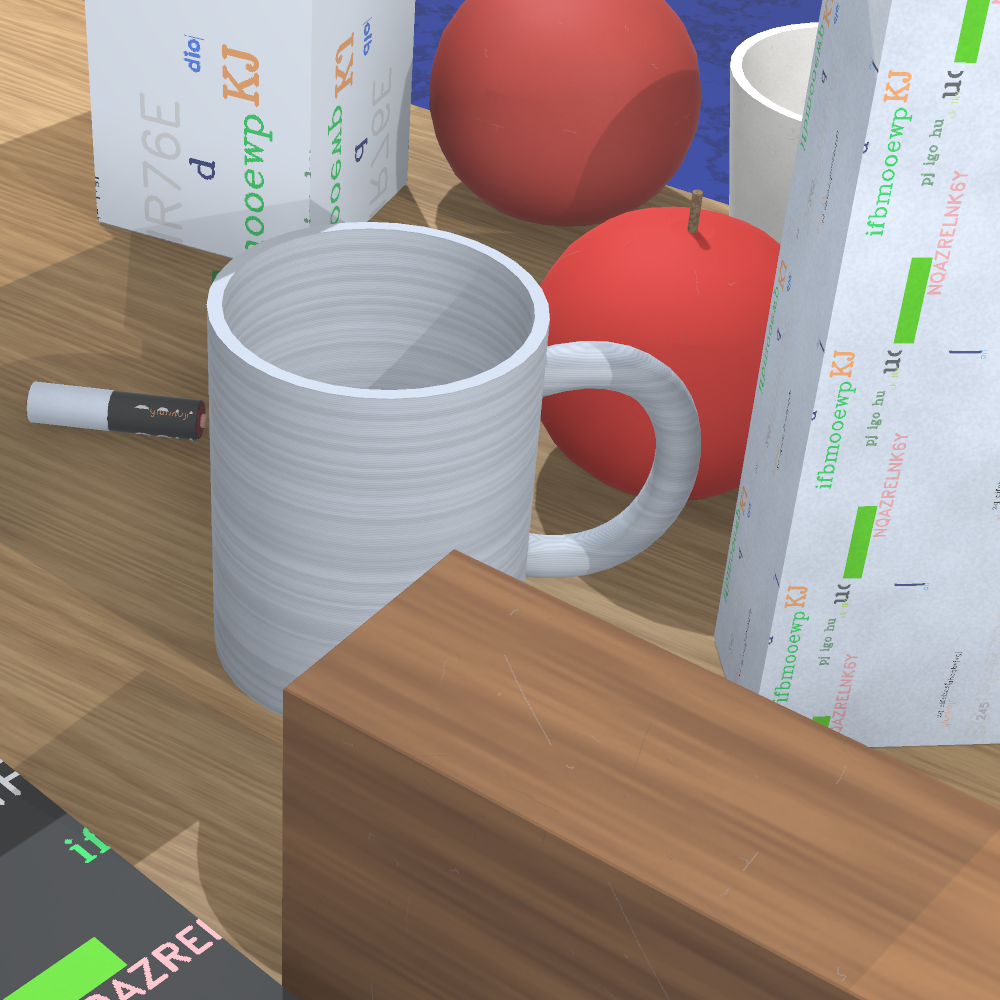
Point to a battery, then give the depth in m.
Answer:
[116,411], 0.504 m

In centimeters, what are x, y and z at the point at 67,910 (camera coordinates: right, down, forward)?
(-7.9, 7.5, 36.2)

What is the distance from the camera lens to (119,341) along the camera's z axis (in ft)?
1.792

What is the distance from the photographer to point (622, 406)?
0.464 m

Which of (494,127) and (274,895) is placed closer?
(274,895)

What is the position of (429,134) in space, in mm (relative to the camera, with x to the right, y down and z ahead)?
(-23, -121, 662)

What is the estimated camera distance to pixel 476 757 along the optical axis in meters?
0.313

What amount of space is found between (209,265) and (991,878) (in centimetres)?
34.8

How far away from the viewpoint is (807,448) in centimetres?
38.3

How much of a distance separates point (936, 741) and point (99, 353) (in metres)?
0.248

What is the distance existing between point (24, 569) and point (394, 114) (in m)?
0.209

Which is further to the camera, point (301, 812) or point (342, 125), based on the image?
point (342, 125)

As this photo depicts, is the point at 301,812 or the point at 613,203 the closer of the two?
the point at 301,812

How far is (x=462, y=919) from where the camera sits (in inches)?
12.79

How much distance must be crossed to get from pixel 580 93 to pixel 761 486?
189 millimetres

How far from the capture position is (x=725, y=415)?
463 mm

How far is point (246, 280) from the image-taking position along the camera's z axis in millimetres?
417

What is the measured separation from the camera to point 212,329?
15.49 inches
